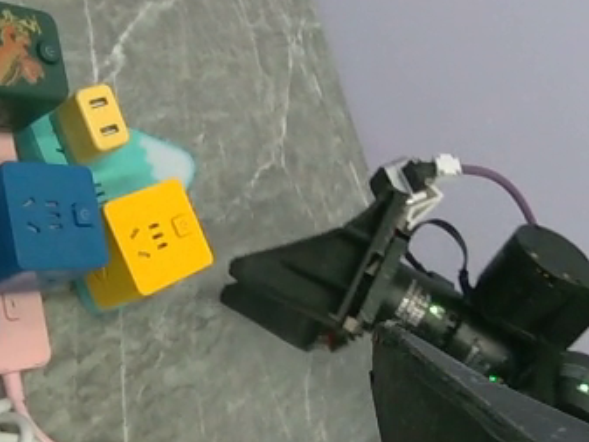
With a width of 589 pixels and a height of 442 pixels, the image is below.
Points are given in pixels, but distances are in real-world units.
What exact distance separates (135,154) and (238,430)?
0.775 ft

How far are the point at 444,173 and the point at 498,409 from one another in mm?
445

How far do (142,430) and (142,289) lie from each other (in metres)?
0.135

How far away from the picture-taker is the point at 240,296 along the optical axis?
539 millimetres

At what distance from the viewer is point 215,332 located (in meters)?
0.554

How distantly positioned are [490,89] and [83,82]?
475mm

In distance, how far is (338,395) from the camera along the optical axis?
2.209ft

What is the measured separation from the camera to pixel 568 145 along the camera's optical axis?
766 mm

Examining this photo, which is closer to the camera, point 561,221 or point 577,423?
point 577,423

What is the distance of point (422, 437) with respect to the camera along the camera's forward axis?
0.383 feet

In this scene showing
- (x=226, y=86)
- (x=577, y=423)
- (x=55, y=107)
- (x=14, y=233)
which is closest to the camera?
(x=577, y=423)

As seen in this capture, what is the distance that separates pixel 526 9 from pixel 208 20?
342mm

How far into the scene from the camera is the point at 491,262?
46.7cm

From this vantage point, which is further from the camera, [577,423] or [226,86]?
[226,86]

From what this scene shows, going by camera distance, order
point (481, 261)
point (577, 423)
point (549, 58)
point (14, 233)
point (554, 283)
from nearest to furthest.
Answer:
point (577, 423) < point (14, 233) < point (554, 283) < point (549, 58) < point (481, 261)

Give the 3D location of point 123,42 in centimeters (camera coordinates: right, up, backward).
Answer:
(-14.3, 14.8, -56.2)

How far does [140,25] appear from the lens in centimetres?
58.5

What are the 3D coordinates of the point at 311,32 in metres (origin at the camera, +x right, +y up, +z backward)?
(0.018, 0.225, -0.839)

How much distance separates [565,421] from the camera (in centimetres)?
9.6

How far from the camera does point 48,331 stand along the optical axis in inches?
16.73

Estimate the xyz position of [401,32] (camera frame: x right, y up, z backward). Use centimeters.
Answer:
(12.2, 22.2, -84.2)

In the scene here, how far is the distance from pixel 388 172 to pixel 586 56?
1.106 ft

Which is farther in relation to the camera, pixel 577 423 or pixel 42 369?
pixel 42 369
